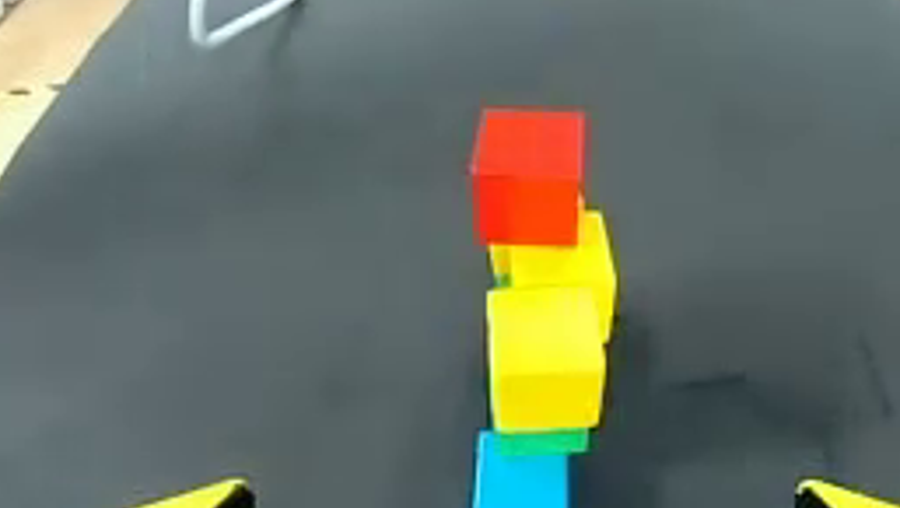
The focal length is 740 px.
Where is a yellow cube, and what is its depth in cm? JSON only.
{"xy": [548, 355], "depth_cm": 19.4}
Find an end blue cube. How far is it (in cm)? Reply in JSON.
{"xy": [516, 488], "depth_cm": 22.9}
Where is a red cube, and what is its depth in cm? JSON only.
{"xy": [523, 169], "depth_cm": 20.5}
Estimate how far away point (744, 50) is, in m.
0.48
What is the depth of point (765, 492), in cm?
25.5
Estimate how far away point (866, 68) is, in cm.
47.1
